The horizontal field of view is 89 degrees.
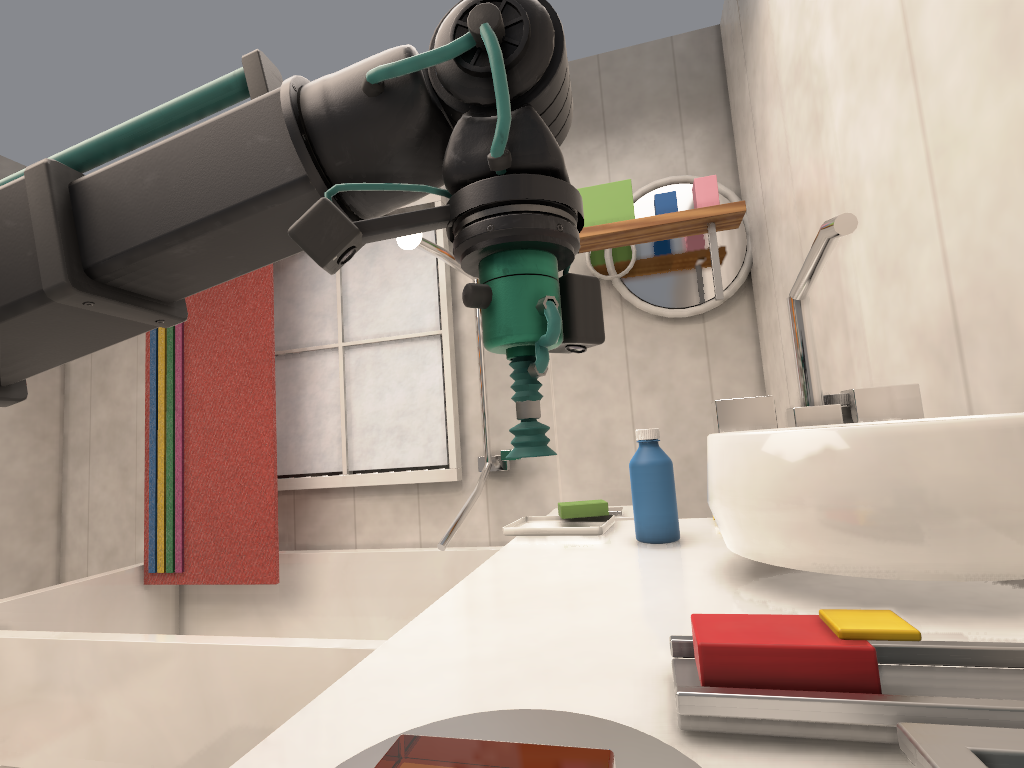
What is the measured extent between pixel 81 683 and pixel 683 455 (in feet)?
6.63

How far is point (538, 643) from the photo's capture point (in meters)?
0.42

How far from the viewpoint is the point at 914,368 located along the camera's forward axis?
0.84 meters

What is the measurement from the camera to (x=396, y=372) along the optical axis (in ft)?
7.19

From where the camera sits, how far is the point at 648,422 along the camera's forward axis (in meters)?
1.97

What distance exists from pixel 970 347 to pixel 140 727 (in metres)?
2.06

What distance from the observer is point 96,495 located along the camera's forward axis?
260.5 centimetres

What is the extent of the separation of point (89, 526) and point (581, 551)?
115.11 inches

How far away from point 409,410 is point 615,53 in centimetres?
169.9

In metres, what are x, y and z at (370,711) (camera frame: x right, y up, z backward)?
(-0.091, -0.210, -0.333)

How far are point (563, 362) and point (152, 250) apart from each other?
1841 millimetres

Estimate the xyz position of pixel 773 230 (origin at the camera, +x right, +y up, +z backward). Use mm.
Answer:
(795, 467, -1576)

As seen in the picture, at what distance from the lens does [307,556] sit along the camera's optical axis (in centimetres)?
216.1

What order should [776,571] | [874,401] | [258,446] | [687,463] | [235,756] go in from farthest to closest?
[258,446] > [687,463] > [235,756] > [874,401] > [776,571]

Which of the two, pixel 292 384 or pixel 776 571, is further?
pixel 292 384

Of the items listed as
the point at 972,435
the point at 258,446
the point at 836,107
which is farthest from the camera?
the point at 258,446

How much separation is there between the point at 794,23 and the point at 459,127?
141.4cm

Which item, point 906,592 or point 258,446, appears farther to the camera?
point 258,446

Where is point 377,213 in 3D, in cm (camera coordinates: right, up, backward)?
(-7.5, 9.5, -28.8)

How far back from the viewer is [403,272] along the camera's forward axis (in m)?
2.22

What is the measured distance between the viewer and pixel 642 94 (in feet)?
6.85

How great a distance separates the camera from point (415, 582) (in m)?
2.03

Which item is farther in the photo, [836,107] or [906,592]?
[836,107]
